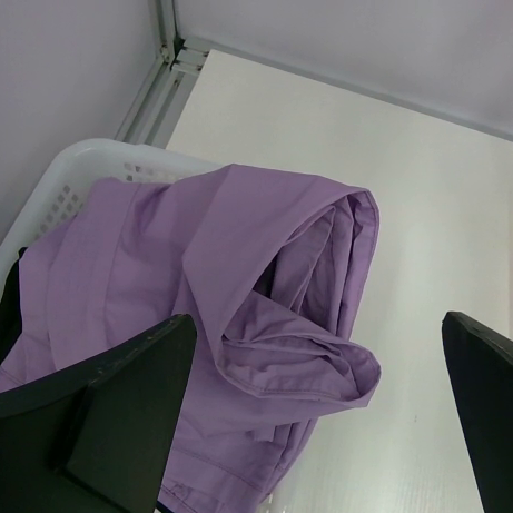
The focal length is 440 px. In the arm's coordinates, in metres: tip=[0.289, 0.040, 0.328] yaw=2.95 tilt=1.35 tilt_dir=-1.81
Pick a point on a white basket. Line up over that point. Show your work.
White basket: at (89, 160)
Spot straight below the gripper: (277, 394)
Error right in the picture: about -0.176 m
Error up in the picture: about 0.219 m
Picture right, in the arm's axes = (cos(yaw), sin(yaw)) = (cos(2.95), sin(2.95)) = (-0.982, 0.190)
Picture up, in the arm's axes = (-sin(yaw), cos(yaw)) = (-0.190, -0.982)
Move = error right * picture right + error up * picture up = -0.176 * (-0.982, 0.190) + 0.219 * (-0.190, -0.982) = (0.131, -0.248) m
New position = tip + move = (0.289, 0.040) + (0.131, -0.248) = (0.420, -0.208) m
Length of the move = sqrt(0.131^2 + (-0.248)^2) = 0.280 m
Already lined up (within 0.02 m)? 0.280 >= 0.02, so no
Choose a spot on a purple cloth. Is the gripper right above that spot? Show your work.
Purple cloth: at (150, 250)
Spot straight below the gripper: (277, 394)
Error right in the picture: about -0.095 m
Error up in the picture: about 0.104 m
Picture right, in the arm's axes = (cos(yaw), sin(yaw)) = (cos(2.95), sin(2.95)) = (-0.982, 0.190)
Picture up, in the arm's axes = (-sin(yaw), cos(yaw)) = (-0.190, -0.982)
Move = error right * picture right + error up * picture up = -0.095 * (-0.982, 0.190) + 0.104 * (-0.190, -0.982) = (0.074, -0.120) m
New position = tip + move = (0.289, 0.040) + (0.074, -0.120) = (0.363, -0.080) m
Length of the move = sqrt(0.074^2 + (-0.120)^2) = 0.141 m
Lined up (within 0.02 m)? 0.141 >= 0.02, so no
